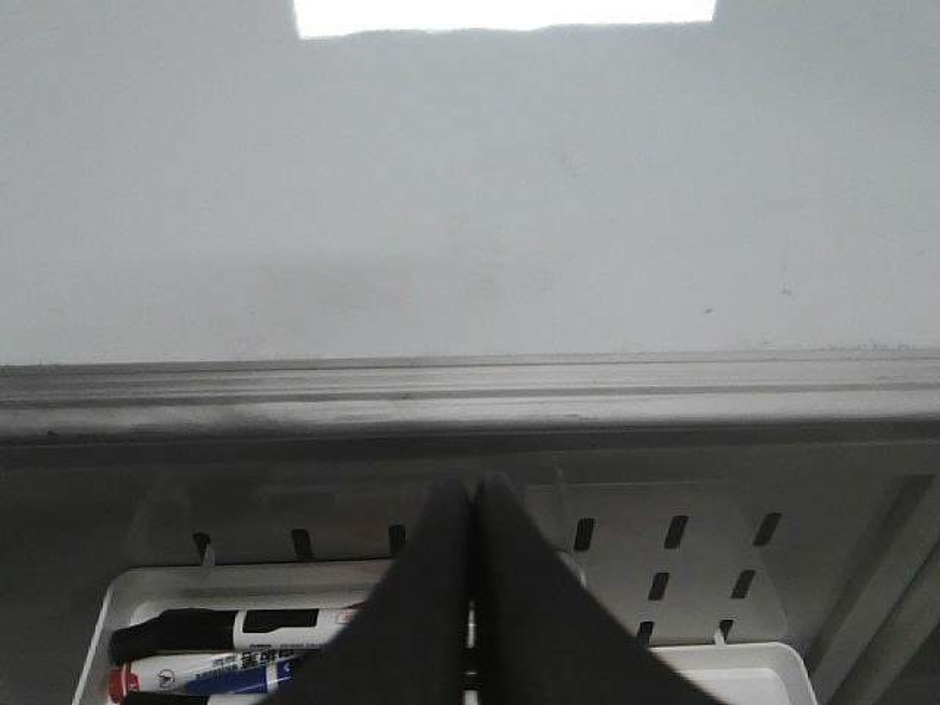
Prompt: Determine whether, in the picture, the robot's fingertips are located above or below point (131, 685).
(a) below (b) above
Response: b

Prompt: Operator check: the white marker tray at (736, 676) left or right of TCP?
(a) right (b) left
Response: a

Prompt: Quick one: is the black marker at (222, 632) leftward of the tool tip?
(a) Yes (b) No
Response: a

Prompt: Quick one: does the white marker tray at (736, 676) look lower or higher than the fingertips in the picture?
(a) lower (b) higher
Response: a

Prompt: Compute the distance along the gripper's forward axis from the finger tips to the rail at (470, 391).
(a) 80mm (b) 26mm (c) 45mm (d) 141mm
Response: a

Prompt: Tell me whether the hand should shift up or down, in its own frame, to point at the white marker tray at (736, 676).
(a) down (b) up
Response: a

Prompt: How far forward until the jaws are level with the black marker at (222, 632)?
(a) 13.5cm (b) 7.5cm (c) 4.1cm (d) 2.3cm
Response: a

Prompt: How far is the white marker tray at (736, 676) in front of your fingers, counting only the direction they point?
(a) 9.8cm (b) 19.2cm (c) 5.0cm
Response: b

